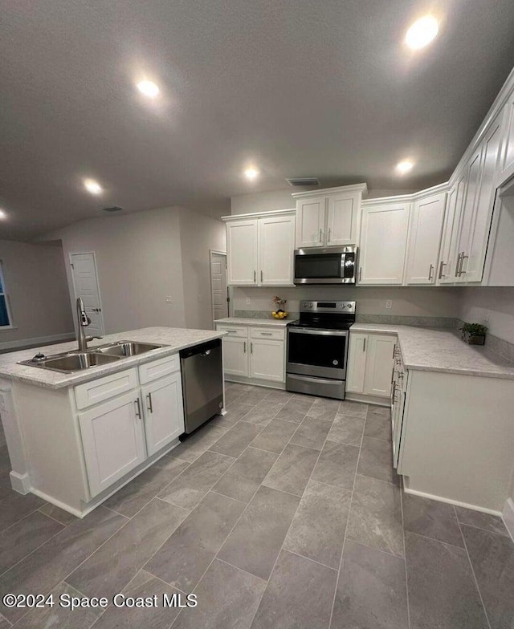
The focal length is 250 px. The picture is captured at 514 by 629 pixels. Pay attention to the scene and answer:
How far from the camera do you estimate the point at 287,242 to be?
348cm

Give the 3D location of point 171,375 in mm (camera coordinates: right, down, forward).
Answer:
(-723, 519, 2137)

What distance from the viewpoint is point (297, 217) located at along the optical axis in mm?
3309

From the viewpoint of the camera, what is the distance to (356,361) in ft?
9.93

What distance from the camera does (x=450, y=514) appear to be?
1.63 m

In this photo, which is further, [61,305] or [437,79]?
[61,305]

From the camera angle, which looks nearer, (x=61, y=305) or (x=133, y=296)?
(x=133, y=296)

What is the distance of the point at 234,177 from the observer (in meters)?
3.28

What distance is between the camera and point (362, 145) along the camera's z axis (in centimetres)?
238

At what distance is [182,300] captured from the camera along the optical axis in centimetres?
482

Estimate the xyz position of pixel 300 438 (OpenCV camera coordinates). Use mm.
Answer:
(419, 1188, 2422)

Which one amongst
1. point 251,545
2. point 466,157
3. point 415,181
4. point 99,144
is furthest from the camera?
point 415,181

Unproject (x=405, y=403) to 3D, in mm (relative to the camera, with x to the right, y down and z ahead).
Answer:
(1025, 620, 1750)

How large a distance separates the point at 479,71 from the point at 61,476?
3.60 m

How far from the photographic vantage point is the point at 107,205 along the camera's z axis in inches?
178

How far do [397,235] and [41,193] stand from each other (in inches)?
208

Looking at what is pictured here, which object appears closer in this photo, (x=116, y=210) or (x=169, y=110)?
(x=169, y=110)

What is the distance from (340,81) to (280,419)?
115 inches

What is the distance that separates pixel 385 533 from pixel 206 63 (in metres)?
3.04

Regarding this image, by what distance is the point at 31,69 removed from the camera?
1.67 metres

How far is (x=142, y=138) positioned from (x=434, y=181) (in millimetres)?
3336

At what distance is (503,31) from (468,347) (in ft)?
6.45

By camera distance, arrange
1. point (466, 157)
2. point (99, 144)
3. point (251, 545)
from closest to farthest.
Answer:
point (251, 545)
point (466, 157)
point (99, 144)
